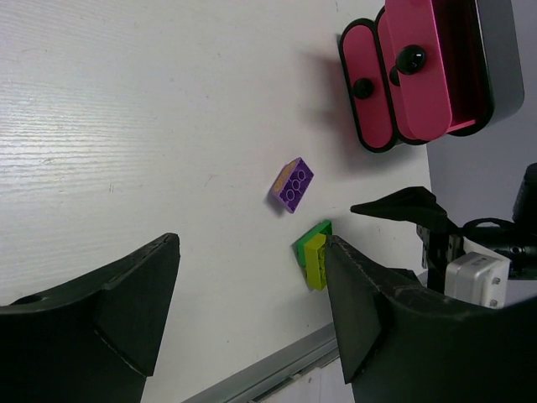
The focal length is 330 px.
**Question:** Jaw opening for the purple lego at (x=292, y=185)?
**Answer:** 3.8 cm.

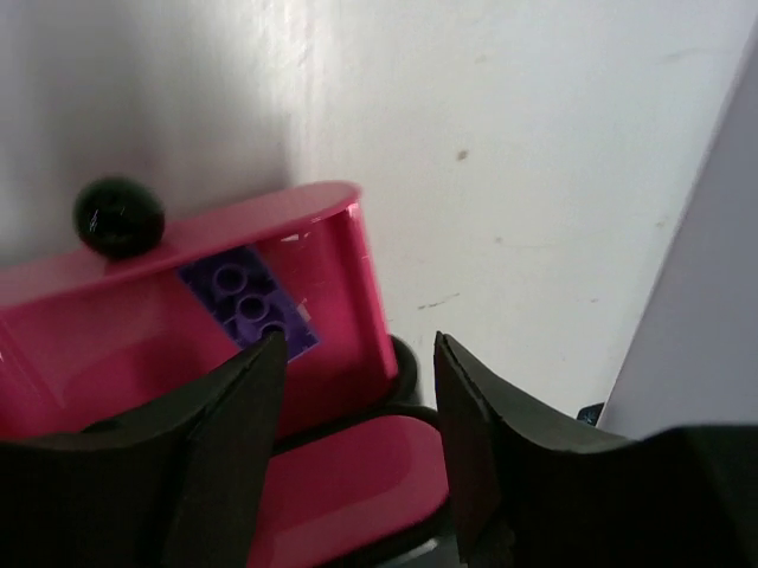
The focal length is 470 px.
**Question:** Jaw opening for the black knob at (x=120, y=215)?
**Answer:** 2.8 cm.

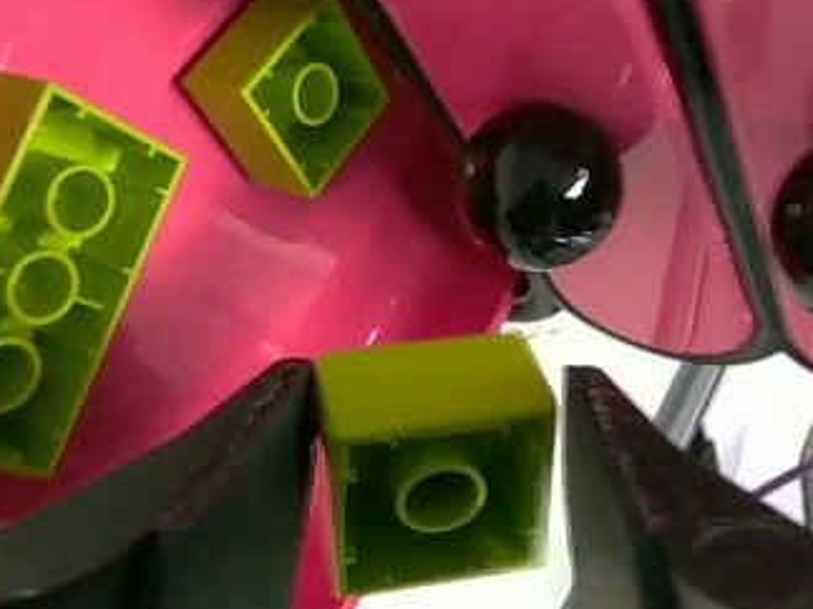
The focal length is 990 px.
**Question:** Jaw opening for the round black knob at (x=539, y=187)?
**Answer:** 2.7 cm.

